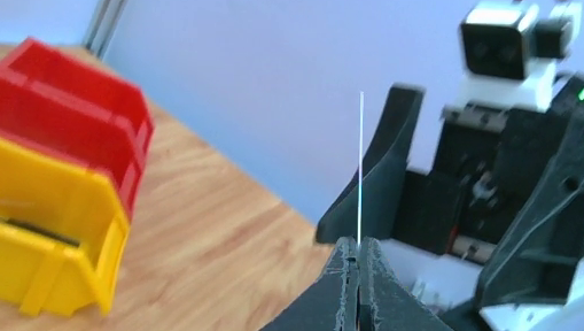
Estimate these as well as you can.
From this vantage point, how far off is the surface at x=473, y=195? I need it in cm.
29.5
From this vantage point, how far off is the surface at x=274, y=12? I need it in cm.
83.7
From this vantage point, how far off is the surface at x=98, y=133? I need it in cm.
60.6
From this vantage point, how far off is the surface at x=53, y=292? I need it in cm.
42.7
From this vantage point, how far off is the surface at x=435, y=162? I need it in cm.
31.3
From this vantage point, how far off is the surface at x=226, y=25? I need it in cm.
87.4
